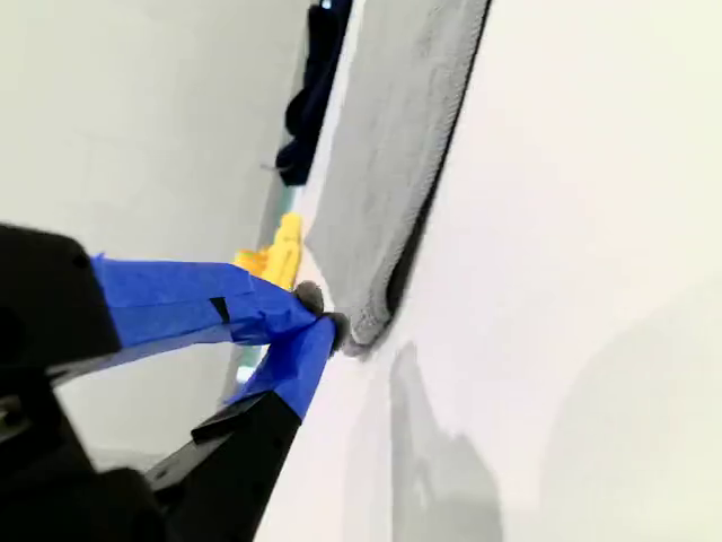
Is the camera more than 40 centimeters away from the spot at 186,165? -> Yes
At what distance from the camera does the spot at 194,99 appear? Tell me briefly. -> 74.6 centimeters from the camera.
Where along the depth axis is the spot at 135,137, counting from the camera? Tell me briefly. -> About 73.3 centimeters.
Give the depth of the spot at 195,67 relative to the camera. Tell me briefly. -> About 73.6 centimeters.
